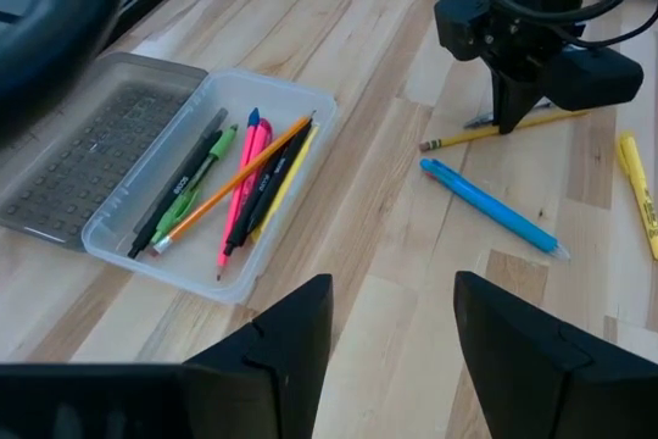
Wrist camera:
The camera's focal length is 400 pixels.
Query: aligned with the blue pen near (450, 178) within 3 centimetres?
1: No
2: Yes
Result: 1
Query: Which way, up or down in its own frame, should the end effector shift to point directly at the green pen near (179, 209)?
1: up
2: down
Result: 2
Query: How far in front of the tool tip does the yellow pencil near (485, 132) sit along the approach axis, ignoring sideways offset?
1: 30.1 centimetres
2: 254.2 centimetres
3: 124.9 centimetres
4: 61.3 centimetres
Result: 1
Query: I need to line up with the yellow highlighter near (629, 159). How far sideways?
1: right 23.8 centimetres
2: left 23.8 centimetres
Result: 1
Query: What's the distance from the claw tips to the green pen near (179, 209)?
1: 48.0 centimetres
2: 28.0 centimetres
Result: 2
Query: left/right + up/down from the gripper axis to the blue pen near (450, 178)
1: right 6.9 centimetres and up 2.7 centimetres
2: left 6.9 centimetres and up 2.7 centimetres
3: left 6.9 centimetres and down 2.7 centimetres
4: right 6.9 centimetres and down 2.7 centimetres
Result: 4
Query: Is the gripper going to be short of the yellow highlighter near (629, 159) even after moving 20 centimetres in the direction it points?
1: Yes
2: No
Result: 1
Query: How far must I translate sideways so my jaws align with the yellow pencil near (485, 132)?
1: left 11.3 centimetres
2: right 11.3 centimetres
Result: 2
